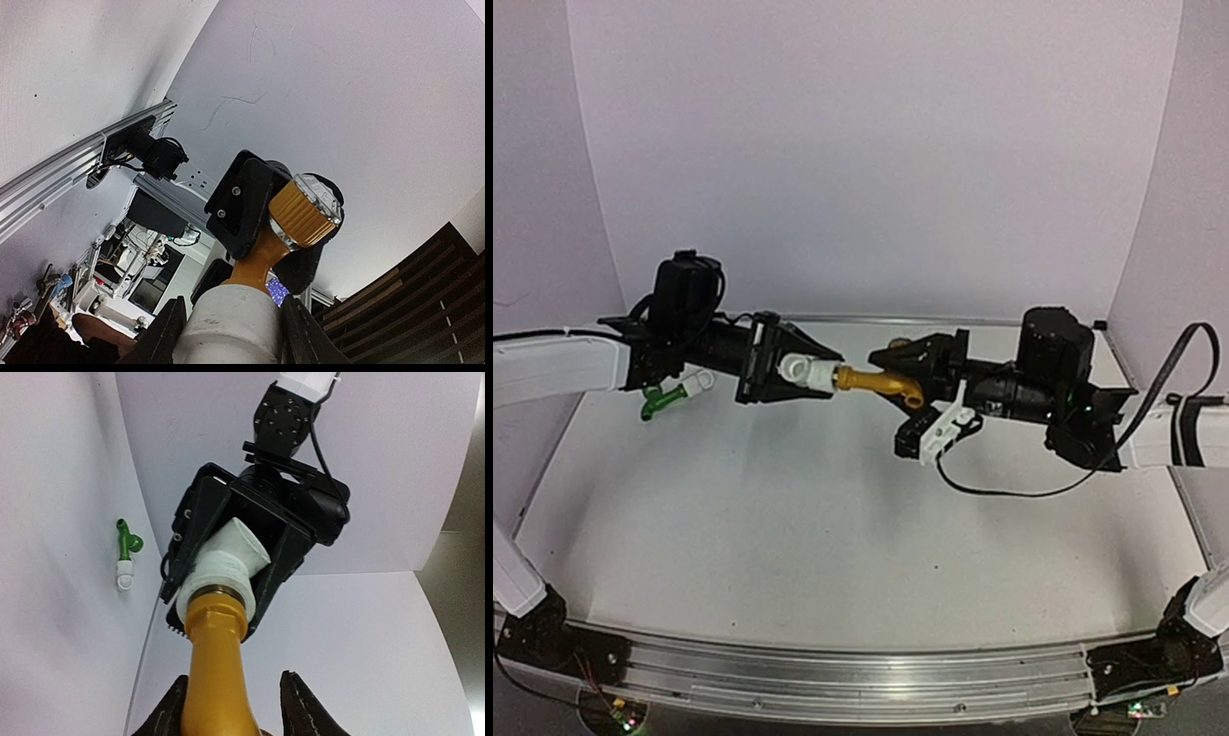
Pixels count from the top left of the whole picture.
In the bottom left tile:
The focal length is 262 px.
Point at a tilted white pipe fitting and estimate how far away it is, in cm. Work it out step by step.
Pixel: (228, 562)
Endpoints: (193, 562), (253, 593)
Size in the image = √((253 − 193)² + (593 − 562)²) = 68 px
Physical size ≈ 3.3 cm
Depth = focal length × physical size / size in the image = 262 × 3.3 / 68 = 12.7 cm
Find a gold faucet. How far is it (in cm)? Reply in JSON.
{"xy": [215, 675], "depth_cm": 7.4}
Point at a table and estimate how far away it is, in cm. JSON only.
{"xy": [75, 614], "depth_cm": 37.3}
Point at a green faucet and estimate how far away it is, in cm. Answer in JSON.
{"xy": [124, 540], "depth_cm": 52.6}
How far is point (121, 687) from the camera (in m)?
0.49
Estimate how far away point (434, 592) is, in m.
0.81
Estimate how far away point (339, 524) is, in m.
0.25
